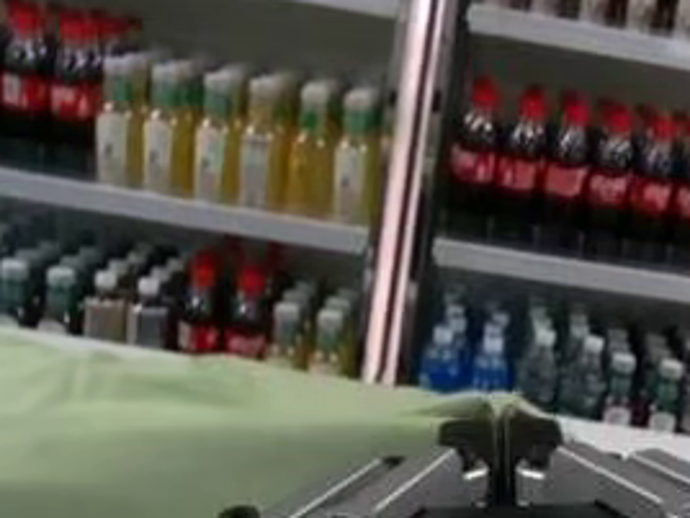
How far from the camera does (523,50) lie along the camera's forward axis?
154.9 centimetres

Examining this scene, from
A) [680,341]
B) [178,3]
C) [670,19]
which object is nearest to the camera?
[670,19]

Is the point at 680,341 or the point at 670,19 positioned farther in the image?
the point at 680,341

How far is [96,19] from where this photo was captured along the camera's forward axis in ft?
4.891

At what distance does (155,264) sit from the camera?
1596 millimetres

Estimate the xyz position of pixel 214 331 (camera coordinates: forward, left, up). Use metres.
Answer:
(1.432, 0.199, -0.117)

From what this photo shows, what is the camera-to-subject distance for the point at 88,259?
1.586 m

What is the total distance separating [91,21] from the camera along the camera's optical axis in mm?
1468

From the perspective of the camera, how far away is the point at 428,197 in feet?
4.140

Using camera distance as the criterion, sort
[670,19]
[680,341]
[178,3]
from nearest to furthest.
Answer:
[670,19]
[680,341]
[178,3]

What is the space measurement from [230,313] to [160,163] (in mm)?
255

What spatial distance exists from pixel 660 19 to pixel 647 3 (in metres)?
0.043

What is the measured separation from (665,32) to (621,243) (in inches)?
13.29

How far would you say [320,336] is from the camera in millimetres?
1407

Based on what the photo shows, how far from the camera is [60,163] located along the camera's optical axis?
1.443 meters

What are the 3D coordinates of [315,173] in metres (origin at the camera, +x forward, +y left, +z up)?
(1.380, 0.039, 0.131)

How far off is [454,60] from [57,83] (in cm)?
60.6

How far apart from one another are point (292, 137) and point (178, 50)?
40.9 centimetres

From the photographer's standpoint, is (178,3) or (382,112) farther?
(178,3)

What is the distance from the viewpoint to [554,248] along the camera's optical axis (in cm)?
133.3

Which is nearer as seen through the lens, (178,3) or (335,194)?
(335,194)

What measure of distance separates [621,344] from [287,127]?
0.655m

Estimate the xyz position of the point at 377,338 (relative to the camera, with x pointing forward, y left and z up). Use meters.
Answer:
(1.290, -0.052, -0.120)
